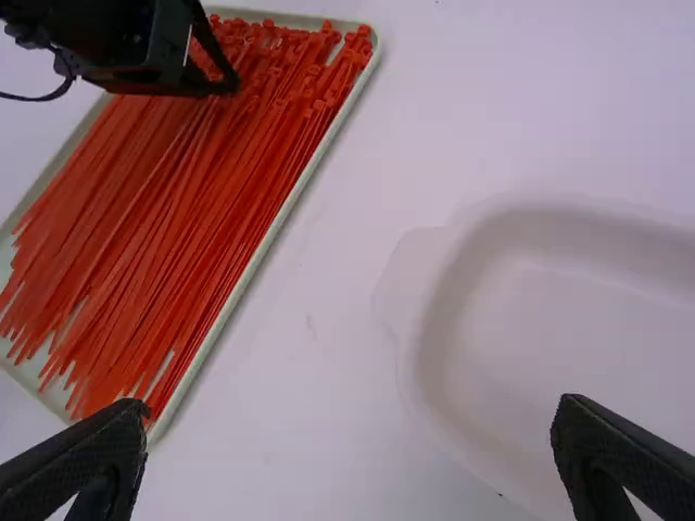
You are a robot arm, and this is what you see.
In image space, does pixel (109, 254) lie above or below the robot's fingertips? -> In the photo, pixel (109, 254) is above the robot's fingertips.
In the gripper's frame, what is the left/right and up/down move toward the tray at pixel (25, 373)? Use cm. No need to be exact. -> Aligning the claw with the tray at pixel (25, 373) in gripper coordinates takes 25 centimeters to the left and 14 centimeters down.
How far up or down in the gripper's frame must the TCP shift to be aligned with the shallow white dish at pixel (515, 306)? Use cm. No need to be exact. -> The up/down move of the end effector in its own frame that lines it up with the shallow white dish at pixel (515, 306) is 5 centimeters down.
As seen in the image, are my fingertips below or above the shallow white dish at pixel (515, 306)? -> In the image, the fingertips are below the shallow white dish at pixel (515, 306).
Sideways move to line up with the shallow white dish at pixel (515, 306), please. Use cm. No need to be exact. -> For the shallow white dish at pixel (515, 306): 9 centimeters to the right.
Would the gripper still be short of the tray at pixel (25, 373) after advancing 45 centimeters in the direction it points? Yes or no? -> No
